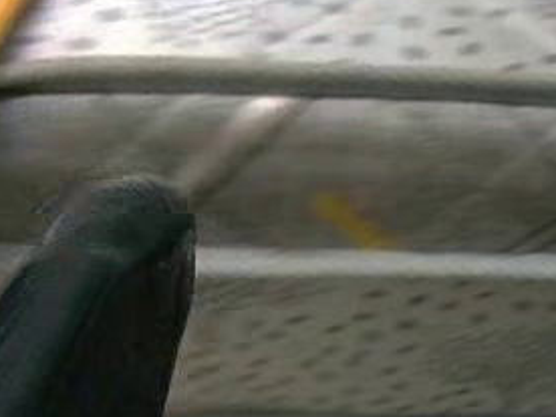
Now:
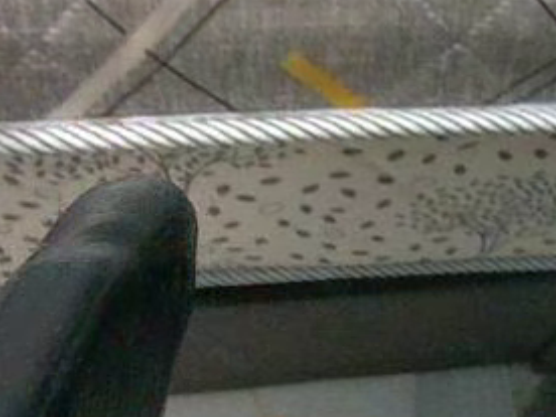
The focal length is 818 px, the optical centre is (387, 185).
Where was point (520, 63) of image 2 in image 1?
[534, 215]
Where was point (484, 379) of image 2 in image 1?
out of view
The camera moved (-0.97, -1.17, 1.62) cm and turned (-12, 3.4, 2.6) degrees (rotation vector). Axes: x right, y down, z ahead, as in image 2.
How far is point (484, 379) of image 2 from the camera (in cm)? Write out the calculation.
In image 1: out of view, so can't triangulate
Depth ≈ 61.5 cm
